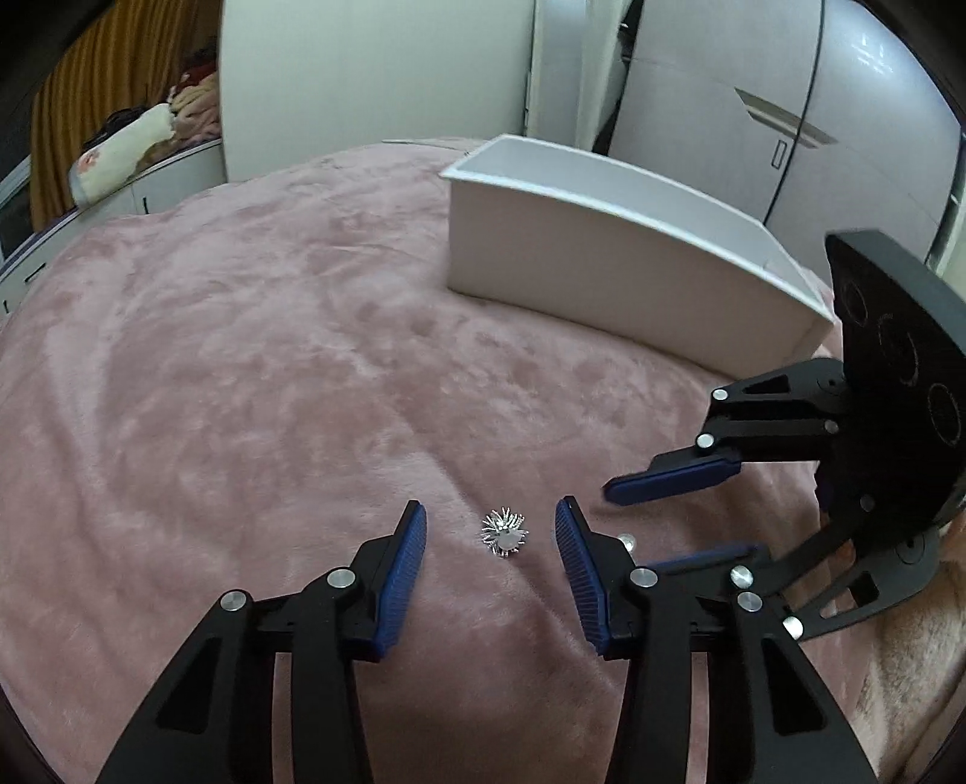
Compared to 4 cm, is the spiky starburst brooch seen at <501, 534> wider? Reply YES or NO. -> NO.
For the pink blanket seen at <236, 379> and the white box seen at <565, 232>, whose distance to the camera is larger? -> The white box.
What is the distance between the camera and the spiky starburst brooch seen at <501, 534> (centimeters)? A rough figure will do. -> Around 15 cm.
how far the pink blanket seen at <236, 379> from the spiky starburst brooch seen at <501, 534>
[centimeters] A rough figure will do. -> Around 15 cm.
